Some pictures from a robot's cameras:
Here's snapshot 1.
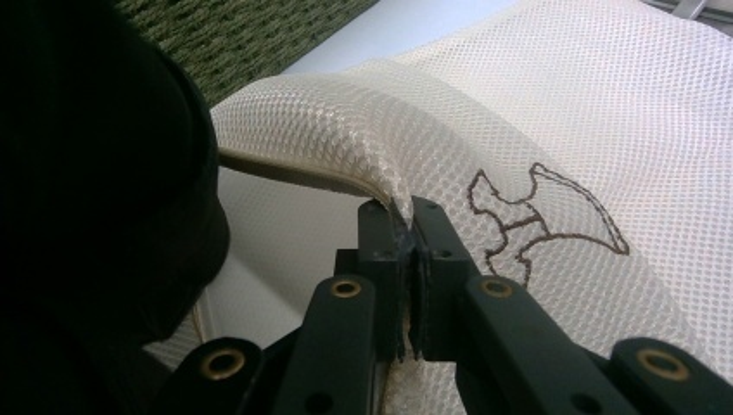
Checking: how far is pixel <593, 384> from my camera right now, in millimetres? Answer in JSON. {"answer_mm": 50}
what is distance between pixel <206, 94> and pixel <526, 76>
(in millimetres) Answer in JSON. {"answer_mm": 250}
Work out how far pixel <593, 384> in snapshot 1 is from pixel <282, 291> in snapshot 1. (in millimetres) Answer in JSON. {"answer_mm": 187}
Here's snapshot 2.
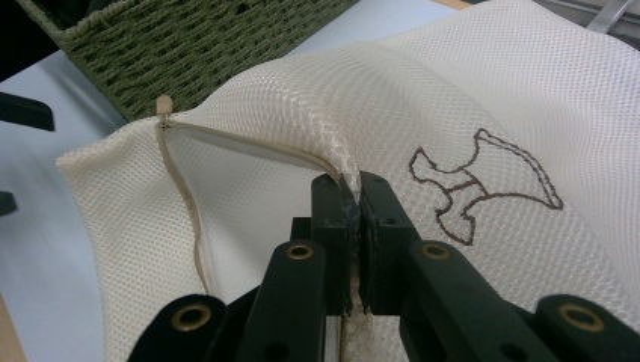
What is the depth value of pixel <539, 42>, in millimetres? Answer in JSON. {"answer_mm": 306}
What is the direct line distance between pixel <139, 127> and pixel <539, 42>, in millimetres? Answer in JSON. {"answer_mm": 352}
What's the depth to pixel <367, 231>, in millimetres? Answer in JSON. {"answer_mm": 88}
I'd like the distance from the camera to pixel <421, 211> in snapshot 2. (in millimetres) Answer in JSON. {"answer_mm": 174}
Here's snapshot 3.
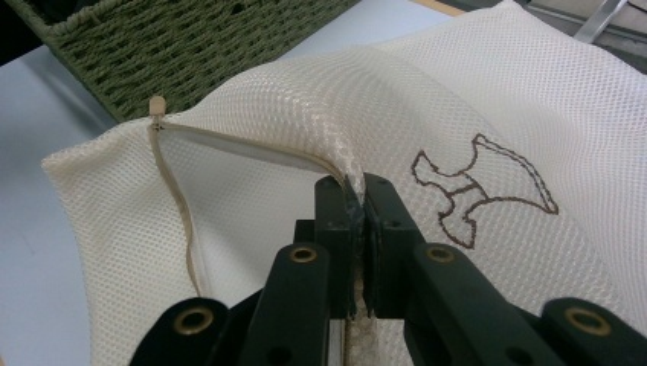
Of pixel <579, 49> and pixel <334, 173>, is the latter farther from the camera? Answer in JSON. {"answer": false}
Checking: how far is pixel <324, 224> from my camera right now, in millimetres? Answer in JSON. {"answer_mm": 83}
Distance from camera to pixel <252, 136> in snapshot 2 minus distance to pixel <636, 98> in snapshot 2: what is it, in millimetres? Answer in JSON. {"answer_mm": -101}
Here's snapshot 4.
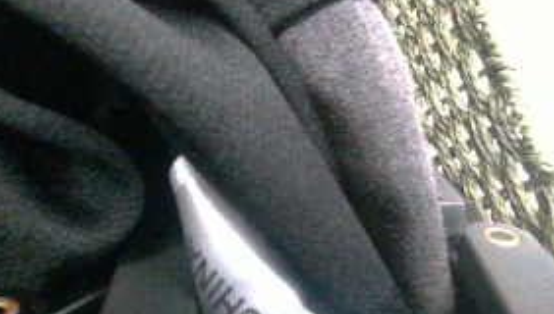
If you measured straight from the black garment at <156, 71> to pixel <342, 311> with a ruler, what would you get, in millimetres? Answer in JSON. {"answer_mm": 44}
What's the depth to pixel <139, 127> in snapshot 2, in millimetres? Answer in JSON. {"answer_mm": 220}
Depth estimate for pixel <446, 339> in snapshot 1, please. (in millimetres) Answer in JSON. {"answer_mm": 80}
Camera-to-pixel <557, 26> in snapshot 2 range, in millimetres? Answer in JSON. {"answer_mm": 307}
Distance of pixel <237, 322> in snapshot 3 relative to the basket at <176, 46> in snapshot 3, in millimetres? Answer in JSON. {"answer_mm": 277}
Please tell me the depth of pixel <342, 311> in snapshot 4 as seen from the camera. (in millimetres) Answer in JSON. {"answer_mm": 63}
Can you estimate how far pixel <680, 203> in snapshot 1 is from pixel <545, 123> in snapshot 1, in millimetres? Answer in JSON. {"answer_mm": 96}
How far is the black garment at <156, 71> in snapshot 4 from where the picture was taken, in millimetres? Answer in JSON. {"answer_mm": 60}
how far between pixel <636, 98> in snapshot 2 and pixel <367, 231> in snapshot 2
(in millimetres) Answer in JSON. {"answer_mm": 317}
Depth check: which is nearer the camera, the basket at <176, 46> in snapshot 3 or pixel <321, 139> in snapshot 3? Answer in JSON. {"answer": "pixel <321, 139> in snapshot 3"}
